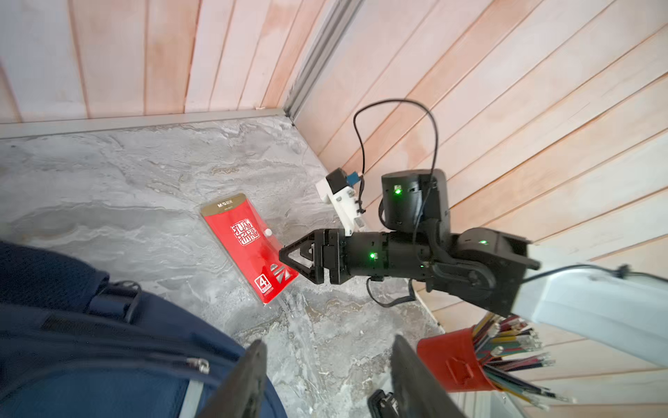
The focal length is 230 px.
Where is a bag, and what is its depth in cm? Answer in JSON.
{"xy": [105, 351], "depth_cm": 18.0}
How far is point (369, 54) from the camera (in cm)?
51.3
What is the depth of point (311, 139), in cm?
67.1
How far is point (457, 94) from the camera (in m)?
0.458
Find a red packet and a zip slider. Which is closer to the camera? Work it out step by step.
Red packet: at (237, 225), depth ≈ 36.5 cm
Zip slider: at (198, 363), depth ≈ 20.0 cm
Comparison: 20.0 < 36.5
Closer: zip slider
